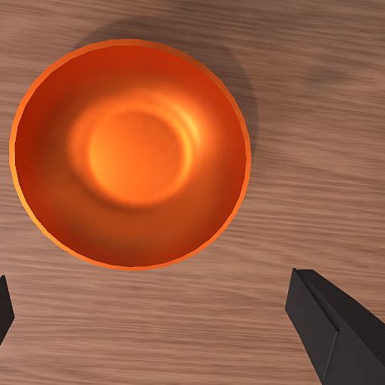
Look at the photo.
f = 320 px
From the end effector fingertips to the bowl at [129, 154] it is 13.5 cm.
